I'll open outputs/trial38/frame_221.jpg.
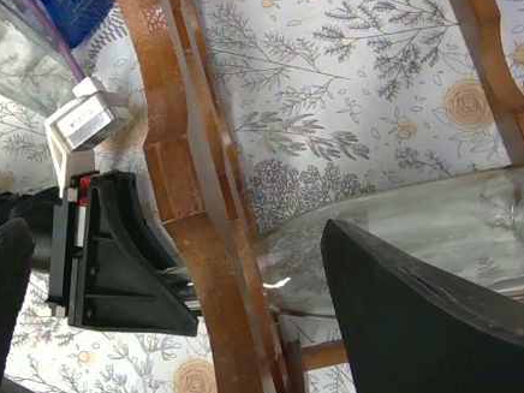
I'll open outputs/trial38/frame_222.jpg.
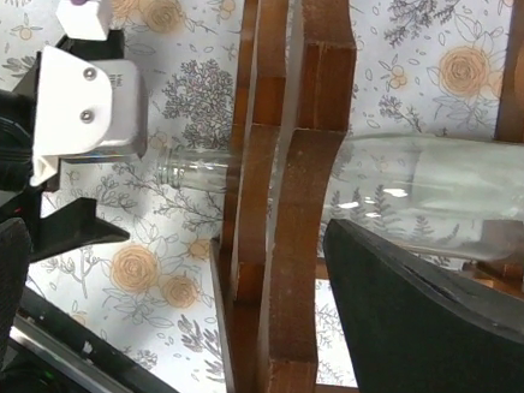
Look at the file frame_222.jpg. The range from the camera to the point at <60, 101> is 21.1 cm.
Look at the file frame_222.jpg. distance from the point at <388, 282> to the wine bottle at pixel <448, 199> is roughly 28.3 cm
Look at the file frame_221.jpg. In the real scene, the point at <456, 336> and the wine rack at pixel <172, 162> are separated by 10.2 cm, point to point.
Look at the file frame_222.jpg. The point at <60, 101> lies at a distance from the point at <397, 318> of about 16.5 cm.
